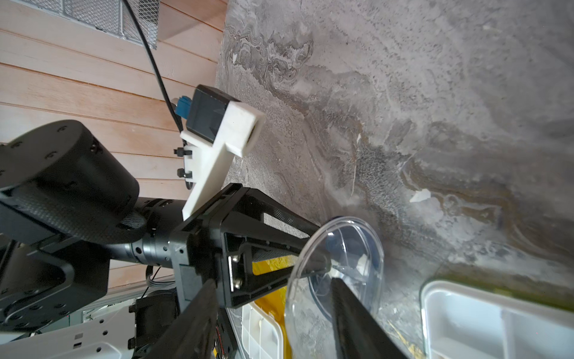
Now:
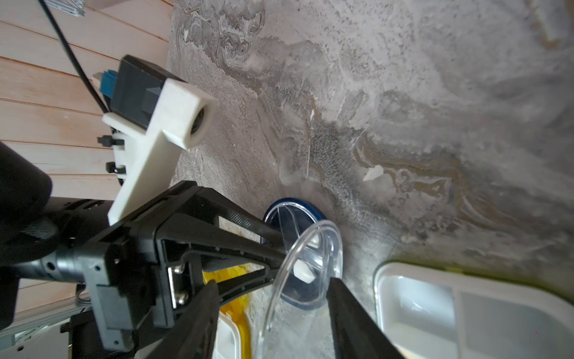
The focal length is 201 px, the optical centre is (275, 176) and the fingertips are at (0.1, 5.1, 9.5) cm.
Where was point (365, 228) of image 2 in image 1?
[411, 245]
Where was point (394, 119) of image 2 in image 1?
[442, 148]
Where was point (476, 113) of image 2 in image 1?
[527, 149]
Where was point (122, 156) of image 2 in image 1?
[190, 163]
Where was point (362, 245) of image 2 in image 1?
[407, 261]
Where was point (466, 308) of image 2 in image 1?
[515, 329]
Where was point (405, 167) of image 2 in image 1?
[453, 193]
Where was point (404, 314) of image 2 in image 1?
[451, 329]
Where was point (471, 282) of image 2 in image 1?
[521, 305]
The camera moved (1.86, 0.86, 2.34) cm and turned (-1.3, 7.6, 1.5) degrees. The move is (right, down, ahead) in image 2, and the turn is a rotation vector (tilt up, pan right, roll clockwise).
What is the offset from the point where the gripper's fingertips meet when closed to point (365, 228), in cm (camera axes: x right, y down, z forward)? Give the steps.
In image 1: (411, 245)
Lens distortion: small
Without the rotation = (411, 245) rotated by (1.3, -7.6, -1.5) degrees = (376, 232)
Parallax in x = 376 − 365 = 11 px
Pixels from centre = 376 − 275 = 101 px
Depth = (focal length × move right − pixels from centre × move ahead) / parallax = (201 × 1.86 − 101 × 2.34) / 11 = (373.86 − 236.34) / 11 = 137.52 / 11 = 12.5 cm
Right of the camera ≈ 5.6 cm
Down from the camera ≈ 3.0 cm
Offset = (right, down, depth) − fingertips = (5.6, 3.0, 12.5) − (0.1, 5.1, 9.5) = (5.5, -2.1, 3.0) cm
Would the fingertips close on that exact spot? no
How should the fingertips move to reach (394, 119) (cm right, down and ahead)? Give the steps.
In image 1: (442, 148)
Lens distortion: small
Without the rotation = (442, 148) rotated by (1.3, -7.6, -1.5) degrees = (401, 142)
Parallax in y = 142 − 119 = 23 px
Pixels from centre = 142 − 176 = -34 px
Depth = (focal length × move down − pixels from centre × move ahead) / parallax = (201 × 0.86 − (-34) × 2.34) / 23 = (172.86 − (-79.56)) / 23 = 252.42 / 23 = 11.0 cm
Right of the camera = (x − centre x) × depth / focal length = (394 − 275) × 11.0 / 201 = 6.5 cm
Down from the camera = (y − centre y) × depth / focal length = (119 − 176) × 11.0 / 201 = -3.1 cm
Offset = (right, down, depth) − fingertips = (6.5, -3.1, 11.0) − (0.1, 5.1, 9.5) = (6.4, -8.2, 1.5) cm
Would the fingertips close on that exact spot? no
